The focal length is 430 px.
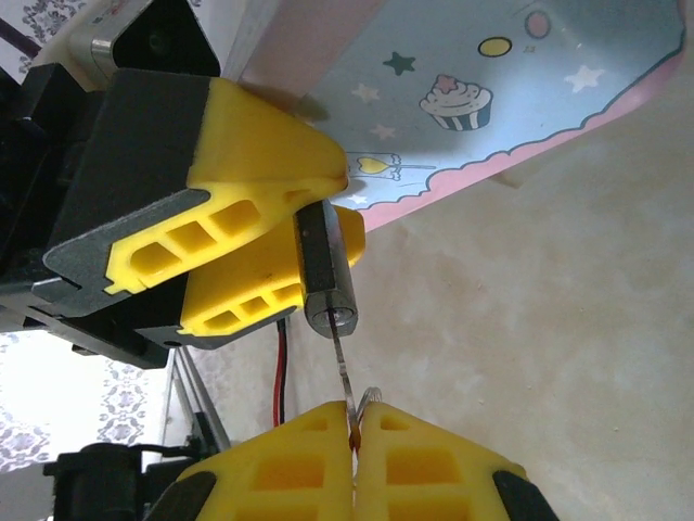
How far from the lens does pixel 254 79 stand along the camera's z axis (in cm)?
10.1

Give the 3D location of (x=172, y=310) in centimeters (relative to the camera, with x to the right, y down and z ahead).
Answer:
(-5.5, 1.4, 13.4)

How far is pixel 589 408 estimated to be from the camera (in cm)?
12.8

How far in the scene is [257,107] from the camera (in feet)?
0.329

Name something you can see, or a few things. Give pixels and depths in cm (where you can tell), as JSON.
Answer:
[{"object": "thin silvery metal key", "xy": [343, 370]}, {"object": "small dark-and-silvery metal padlock", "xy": [323, 271], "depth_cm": 9.9}, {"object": "light-blue rectangular cartoon tin", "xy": [488, 98]}]

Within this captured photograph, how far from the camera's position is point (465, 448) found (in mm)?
70

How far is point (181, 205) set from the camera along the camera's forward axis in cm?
8.9

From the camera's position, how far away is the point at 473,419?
16.5 cm

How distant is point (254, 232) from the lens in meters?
0.105

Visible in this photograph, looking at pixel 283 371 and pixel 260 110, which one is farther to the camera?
pixel 283 371

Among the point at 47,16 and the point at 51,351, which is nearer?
the point at 47,16

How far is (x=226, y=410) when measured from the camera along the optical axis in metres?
0.445

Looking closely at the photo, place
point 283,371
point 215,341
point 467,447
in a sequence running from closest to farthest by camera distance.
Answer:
point 467,447 < point 215,341 < point 283,371

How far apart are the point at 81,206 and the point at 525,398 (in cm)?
14.3

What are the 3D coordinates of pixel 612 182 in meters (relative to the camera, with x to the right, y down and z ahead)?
(0.080, -0.025, 0.128)

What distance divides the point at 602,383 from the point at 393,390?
4.06 inches

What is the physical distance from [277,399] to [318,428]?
22.4 centimetres

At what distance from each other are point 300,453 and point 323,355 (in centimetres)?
20.4
